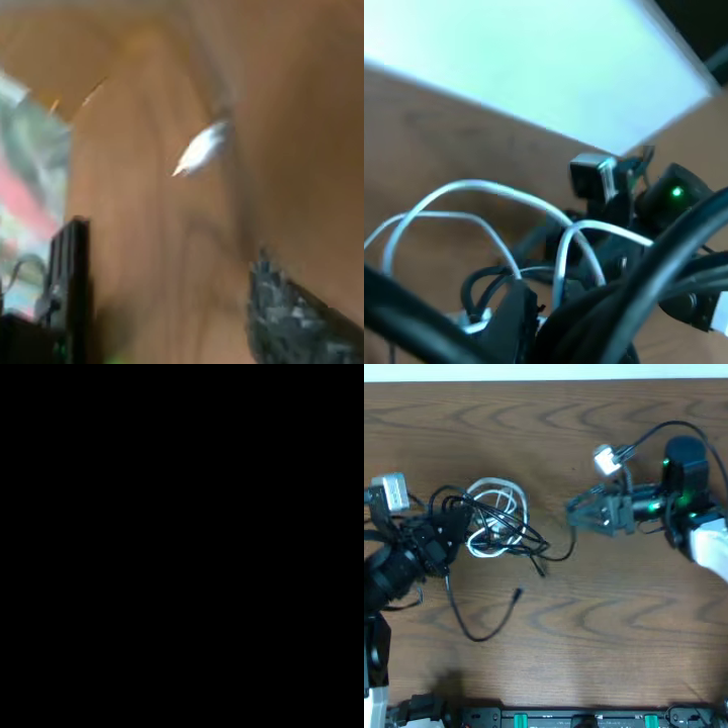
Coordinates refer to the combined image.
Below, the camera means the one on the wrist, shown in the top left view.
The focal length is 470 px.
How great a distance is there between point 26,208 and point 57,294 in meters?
0.60

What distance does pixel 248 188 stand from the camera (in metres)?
0.44

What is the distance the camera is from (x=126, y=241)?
54.1 cm

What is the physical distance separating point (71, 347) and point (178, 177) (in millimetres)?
212

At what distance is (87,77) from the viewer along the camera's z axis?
890mm

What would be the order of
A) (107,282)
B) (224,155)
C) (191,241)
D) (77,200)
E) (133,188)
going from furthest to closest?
(77,200) > (133,188) > (107,282) > (224,155) > (191,241)

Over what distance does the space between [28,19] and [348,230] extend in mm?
679

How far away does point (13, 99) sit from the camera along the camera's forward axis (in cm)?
89.3

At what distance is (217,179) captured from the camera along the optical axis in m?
0.48

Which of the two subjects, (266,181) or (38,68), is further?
(38,68)

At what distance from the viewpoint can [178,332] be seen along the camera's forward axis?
40.9 cm

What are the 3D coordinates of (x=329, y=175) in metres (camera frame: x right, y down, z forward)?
(0.108, -0.006, 0.378)

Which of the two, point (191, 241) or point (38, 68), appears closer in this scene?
point (191, 241)

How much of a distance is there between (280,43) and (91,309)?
355 mm

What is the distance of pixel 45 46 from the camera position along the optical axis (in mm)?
835

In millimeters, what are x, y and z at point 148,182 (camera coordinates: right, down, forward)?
(-43, 1, 574)

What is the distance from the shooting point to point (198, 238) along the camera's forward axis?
45.1cm

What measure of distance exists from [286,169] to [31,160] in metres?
0.72

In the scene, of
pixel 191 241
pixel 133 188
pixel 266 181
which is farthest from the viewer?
pixel 133 188

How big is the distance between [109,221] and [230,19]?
31.2cm

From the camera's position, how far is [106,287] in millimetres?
524

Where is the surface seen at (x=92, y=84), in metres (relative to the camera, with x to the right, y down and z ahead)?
(-0.175, -0.192, 0.901)
